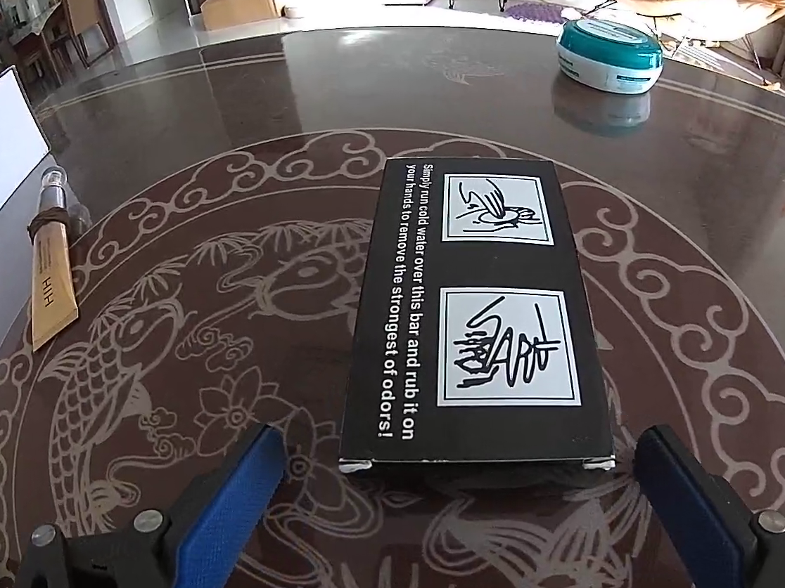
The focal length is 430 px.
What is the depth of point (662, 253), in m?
0.16
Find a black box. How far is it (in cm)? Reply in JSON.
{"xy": [474, 357], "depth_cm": 9.5}
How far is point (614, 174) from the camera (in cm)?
19.2
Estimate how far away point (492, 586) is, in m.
0.10
